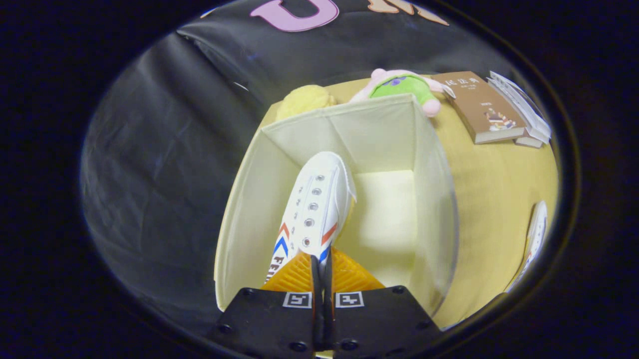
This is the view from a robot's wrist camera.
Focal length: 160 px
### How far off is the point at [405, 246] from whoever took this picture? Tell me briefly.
Looks like 20 cm.

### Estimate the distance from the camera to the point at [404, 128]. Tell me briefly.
Somewhere near 16 cm.

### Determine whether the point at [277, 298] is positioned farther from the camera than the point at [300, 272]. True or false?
false

